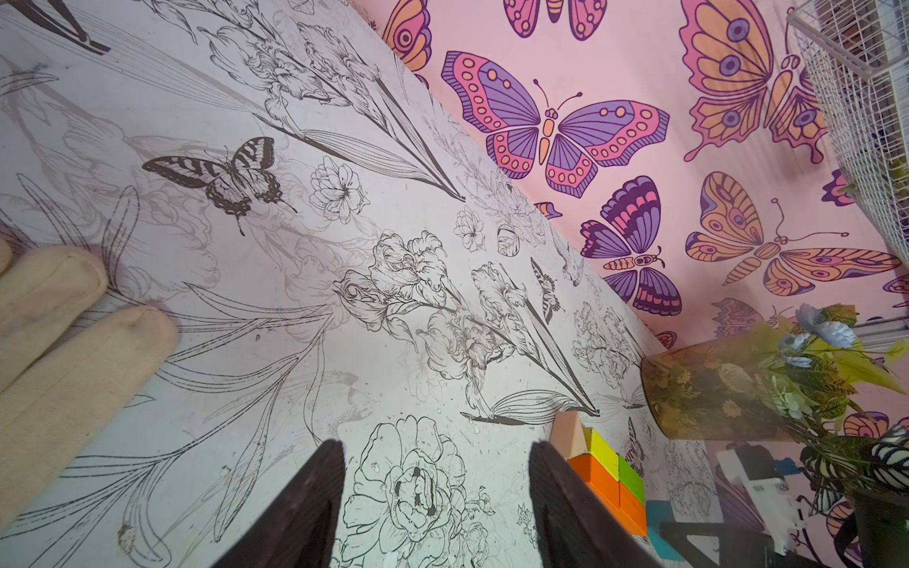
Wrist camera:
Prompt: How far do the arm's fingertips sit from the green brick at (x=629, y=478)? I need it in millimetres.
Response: 411

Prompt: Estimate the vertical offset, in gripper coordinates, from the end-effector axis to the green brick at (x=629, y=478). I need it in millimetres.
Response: 289 down

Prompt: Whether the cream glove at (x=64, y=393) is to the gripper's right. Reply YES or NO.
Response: NO

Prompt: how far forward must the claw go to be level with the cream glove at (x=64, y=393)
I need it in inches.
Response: 1.6

